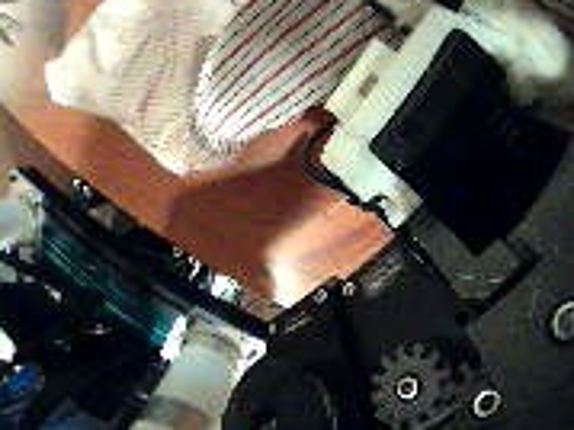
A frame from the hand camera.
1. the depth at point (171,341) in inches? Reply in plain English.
About 14.5 inches from the camera.
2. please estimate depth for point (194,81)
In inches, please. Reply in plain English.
Looks like 7.4 inches.
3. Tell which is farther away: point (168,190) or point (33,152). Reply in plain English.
Point (33,152), by depth.
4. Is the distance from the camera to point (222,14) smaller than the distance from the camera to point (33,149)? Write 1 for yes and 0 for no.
1
